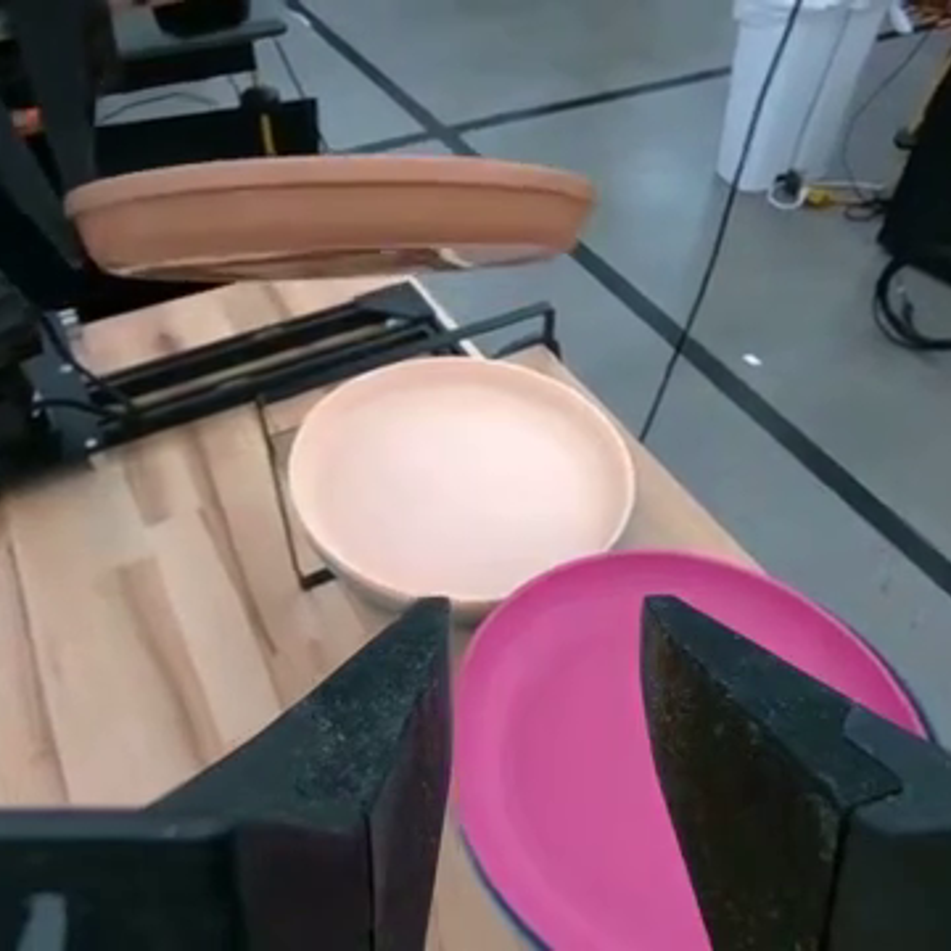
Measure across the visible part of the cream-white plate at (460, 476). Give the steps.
Physical span ≈ 18.7 cm
Edge pixels: (286, 487), (637, 487)
Span in the image = 637 - 286 = 351 px
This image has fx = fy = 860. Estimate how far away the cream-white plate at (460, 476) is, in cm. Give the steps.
Distance = focal length * physical span / span in the image = 860 * 18.7 / 351 = 45.8 cm
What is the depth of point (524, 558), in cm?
46.4
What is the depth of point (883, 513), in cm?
179.2
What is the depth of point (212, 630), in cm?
60.5
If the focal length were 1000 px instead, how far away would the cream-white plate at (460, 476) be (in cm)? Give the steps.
Distance = focal length * physical span / span in the image = 1000 * 18.7 / 351 = 53.3 cm
